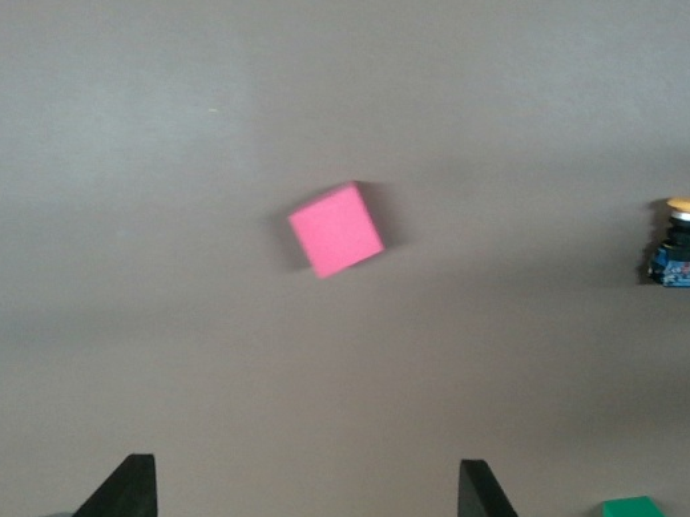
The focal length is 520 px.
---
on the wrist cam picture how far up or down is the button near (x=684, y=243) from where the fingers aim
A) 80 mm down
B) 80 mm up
B
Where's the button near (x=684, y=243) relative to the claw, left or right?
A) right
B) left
A
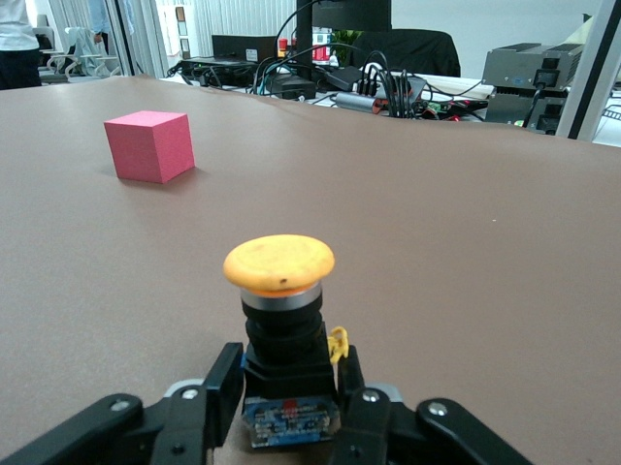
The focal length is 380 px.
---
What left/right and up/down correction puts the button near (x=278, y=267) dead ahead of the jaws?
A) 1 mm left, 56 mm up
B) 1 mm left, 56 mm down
A
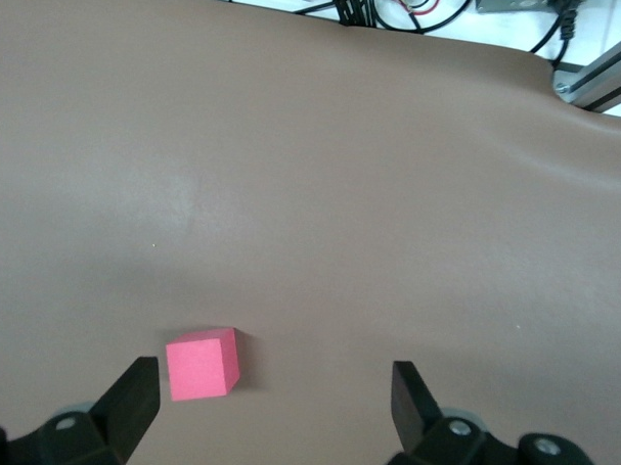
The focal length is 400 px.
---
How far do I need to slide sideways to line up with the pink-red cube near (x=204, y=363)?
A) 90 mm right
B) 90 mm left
B
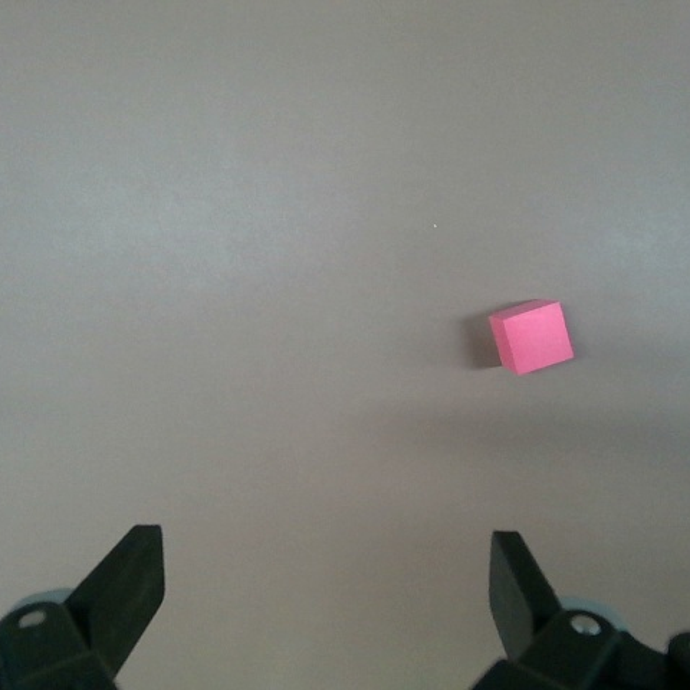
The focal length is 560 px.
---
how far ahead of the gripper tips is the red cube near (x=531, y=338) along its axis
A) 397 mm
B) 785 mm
A
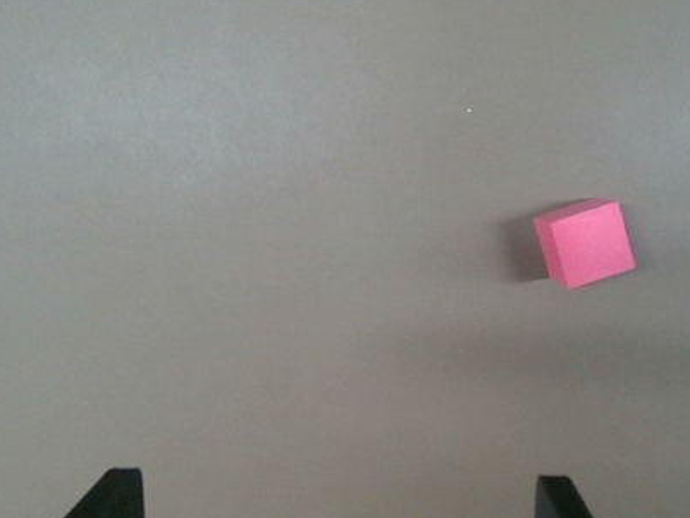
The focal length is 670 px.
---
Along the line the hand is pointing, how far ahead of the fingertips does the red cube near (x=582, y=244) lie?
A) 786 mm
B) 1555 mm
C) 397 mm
C
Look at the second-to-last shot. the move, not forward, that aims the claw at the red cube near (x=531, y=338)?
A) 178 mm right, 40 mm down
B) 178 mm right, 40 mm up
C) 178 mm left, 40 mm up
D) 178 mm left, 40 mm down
B
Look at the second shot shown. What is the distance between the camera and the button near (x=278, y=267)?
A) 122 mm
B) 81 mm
A
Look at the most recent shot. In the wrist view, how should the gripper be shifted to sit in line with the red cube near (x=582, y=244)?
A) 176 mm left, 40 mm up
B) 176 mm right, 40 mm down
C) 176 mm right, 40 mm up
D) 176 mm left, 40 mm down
C
